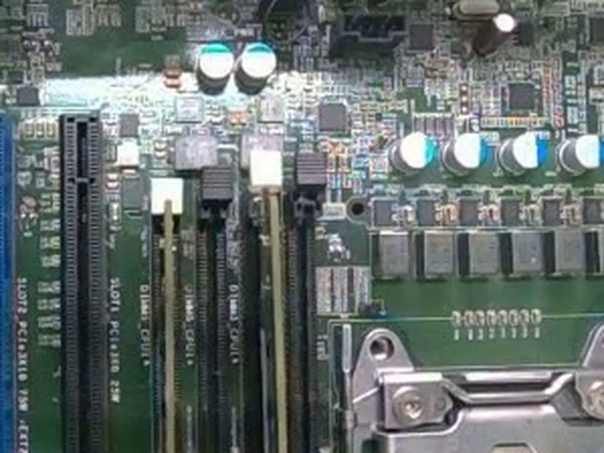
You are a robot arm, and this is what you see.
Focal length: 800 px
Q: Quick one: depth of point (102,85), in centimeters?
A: 18cm.
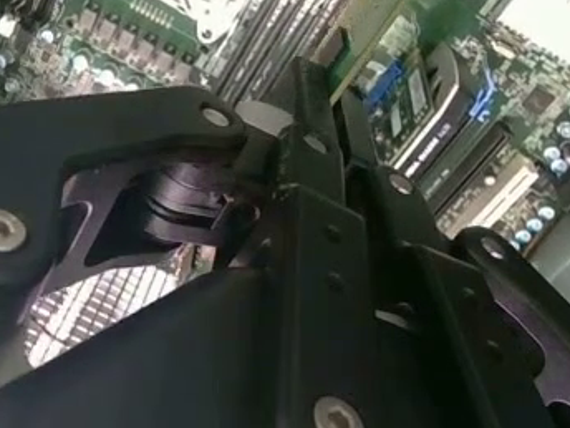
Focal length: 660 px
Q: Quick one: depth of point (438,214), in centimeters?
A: 35cm.
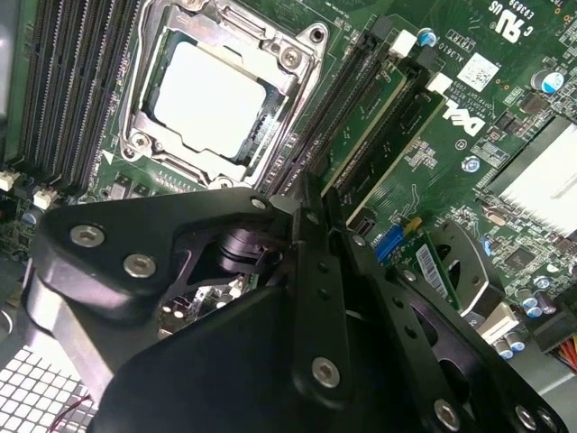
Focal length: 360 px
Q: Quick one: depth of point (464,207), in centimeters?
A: 18cm.
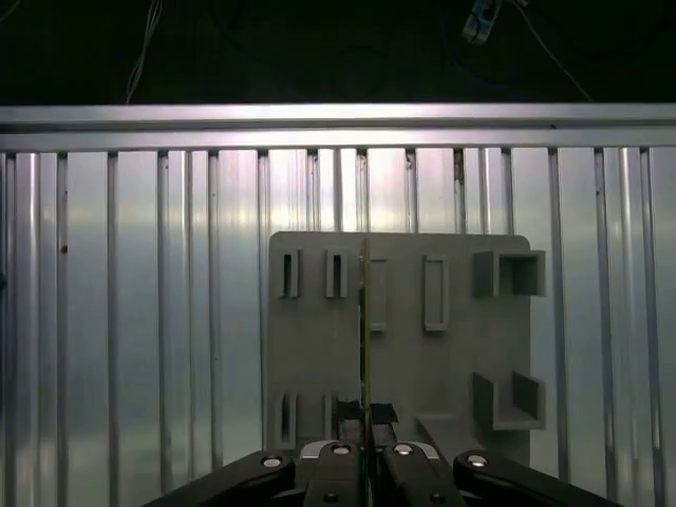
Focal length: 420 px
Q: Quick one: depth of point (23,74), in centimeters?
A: 114cm.
